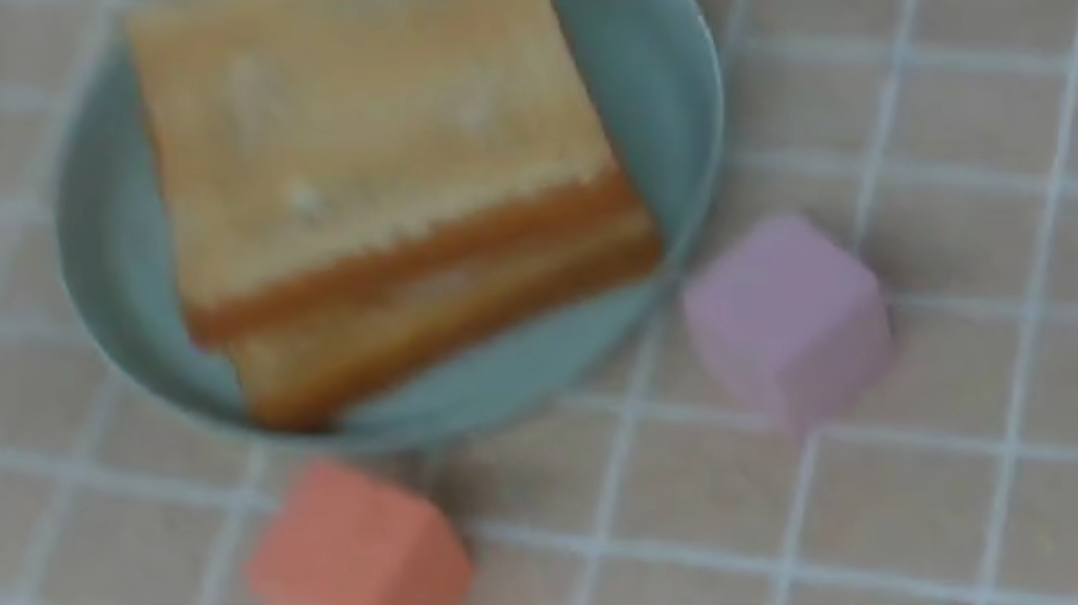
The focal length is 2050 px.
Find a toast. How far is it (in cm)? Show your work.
Position in the image: (365, 105)
Opposite edges: (160, 185), (572, 54)
Apparent span = √((572 - 160)² + (185 - 54)²) = 432 px
Real span ≈ 10.9 cm
Distance from the camera = focal length × real span / apparent span = 2050 × 10.9 / 432 = 51.7 cm
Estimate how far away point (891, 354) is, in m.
0.514
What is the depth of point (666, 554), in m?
0.503
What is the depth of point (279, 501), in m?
0.529
